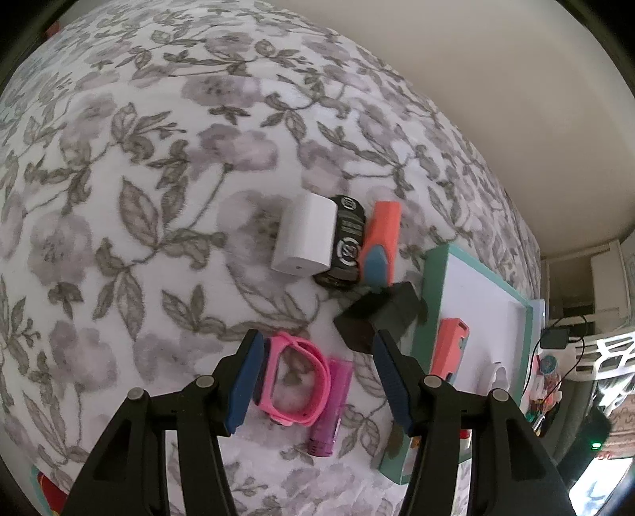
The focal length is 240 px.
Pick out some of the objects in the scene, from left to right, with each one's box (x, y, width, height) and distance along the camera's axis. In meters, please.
1. white cylinder: [271, 191, 66, 86], 0.132 m
2. purple glue stick: [307, 358, 46, 99], 0.149 m
3. black cylindrical container: [313, 195, 53, 94], 0.160 m
4. black box: [334, 281, 93, 73], 0.152 m
5. orange stapler: [358, 201, 43, 86], 0.149 m
6. orange stapler: [430, 318, 39, 64], 0.198 m

